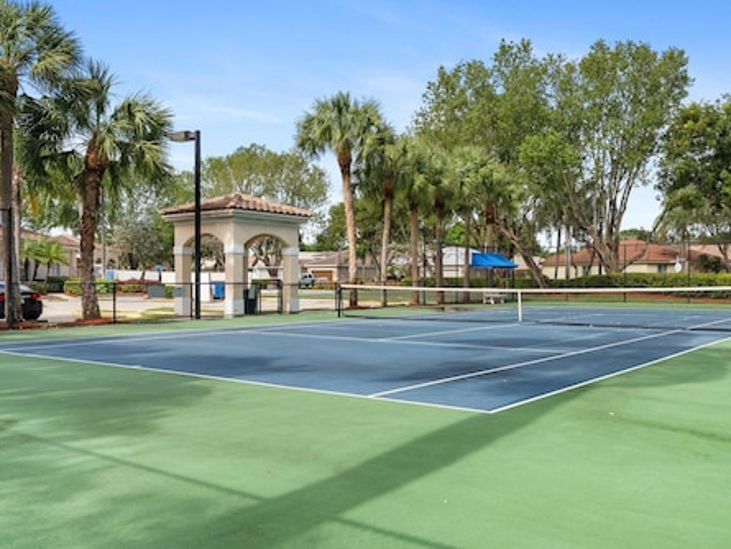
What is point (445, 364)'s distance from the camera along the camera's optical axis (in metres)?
12.4

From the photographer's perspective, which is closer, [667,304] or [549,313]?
[549,313]

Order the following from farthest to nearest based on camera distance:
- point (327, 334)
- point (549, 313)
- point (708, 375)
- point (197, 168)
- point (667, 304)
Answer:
point (667, 304), point (549, 313), point (197, 168), point (327, 334), point (708, 375)

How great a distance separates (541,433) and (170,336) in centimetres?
1368

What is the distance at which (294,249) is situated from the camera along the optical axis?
29984 millimetres

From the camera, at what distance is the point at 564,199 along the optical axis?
50.6 metres

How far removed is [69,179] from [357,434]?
2092cm

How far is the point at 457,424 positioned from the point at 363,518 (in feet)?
9.74

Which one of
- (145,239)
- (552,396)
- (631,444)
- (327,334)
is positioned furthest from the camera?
(145,239)

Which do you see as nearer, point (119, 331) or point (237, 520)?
point (237, 520)

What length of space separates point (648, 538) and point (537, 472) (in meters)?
1.47

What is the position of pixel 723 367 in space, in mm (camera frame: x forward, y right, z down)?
(11883, 6073, 1574)

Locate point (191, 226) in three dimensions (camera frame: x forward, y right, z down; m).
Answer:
(28.62, -7.03, -1.95)

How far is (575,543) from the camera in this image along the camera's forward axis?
4.06 m

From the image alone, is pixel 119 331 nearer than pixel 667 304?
Yes

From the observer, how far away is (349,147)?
1268 inches

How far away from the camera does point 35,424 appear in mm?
7365

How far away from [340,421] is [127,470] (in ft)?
8.24

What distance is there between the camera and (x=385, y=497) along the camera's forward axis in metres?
4.95

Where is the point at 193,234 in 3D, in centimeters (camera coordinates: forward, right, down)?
(2869, -698, -162)

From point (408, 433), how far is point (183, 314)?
71.8ft

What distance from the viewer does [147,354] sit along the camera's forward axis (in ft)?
46.3

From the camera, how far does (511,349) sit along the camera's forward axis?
14.8 m
